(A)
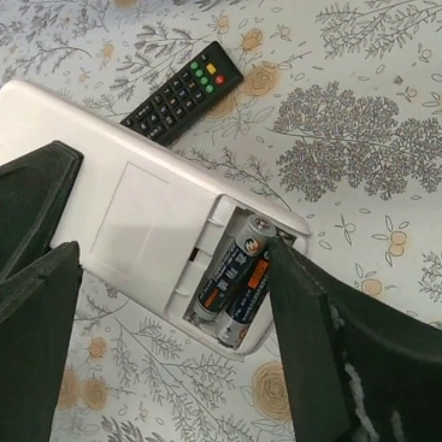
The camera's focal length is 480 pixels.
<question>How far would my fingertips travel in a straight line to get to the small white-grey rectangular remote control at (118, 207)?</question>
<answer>1.2 inches</answer>
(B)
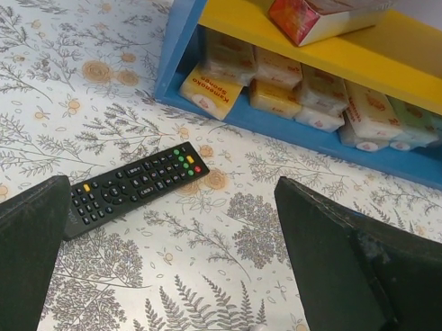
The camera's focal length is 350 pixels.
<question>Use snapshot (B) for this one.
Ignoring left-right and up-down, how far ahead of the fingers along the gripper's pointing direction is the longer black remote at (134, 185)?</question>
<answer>4.6 inches</answer>
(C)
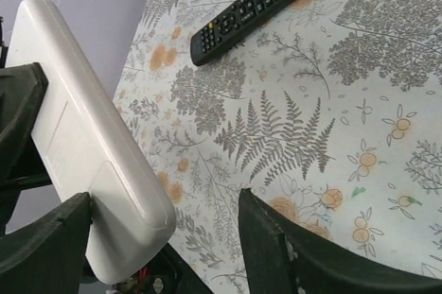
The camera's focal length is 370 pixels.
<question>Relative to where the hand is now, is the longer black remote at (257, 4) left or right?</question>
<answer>right</answer>
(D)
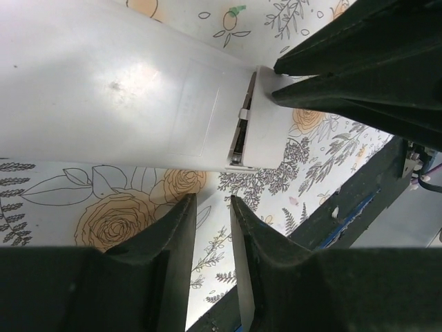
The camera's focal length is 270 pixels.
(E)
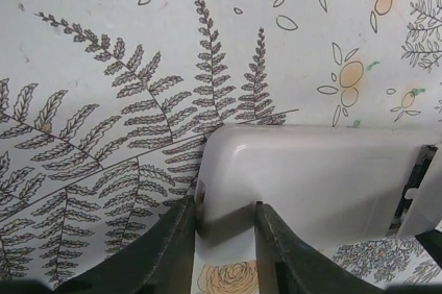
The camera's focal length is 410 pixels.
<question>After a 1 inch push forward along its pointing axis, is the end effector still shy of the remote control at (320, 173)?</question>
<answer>nope</answer>
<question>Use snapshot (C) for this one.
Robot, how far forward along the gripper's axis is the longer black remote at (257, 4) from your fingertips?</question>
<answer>12.3 inches</answer>
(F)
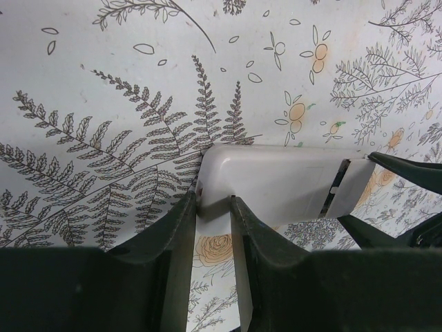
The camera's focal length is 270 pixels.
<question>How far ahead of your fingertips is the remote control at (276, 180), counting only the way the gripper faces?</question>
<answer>0.6 inches</answer>
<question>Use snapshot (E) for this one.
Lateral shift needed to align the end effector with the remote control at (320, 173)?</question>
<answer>1.4 inches to the right</answer>
